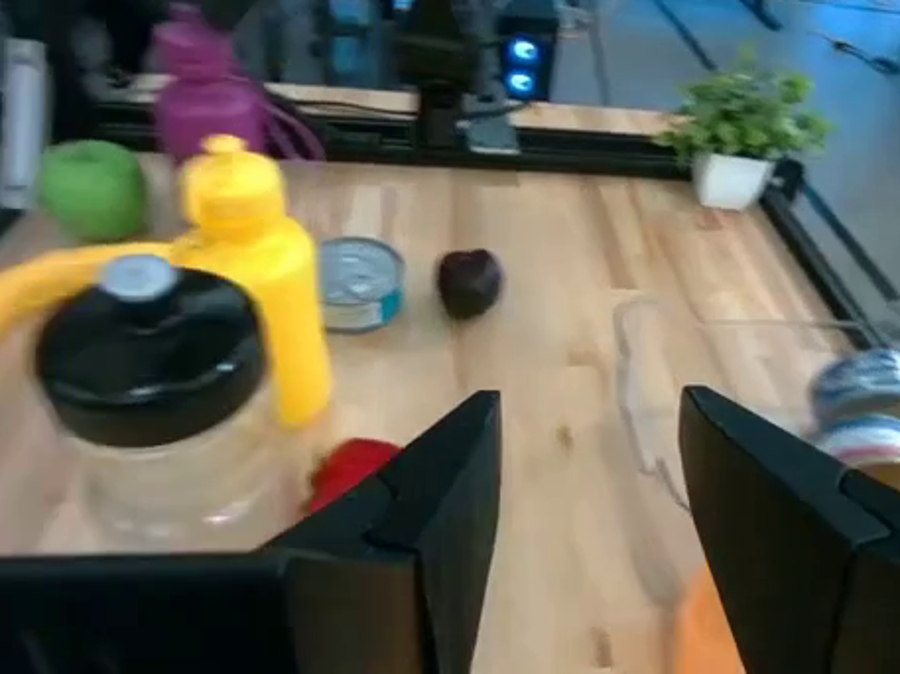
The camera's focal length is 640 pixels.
### Is nudging the black lid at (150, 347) to the right in the camera frame the way to close the gap between it and the gripper?
yes

### Hit the black lid sideways toward the farthest side edge of the frame. Which way is that, right or left?
right

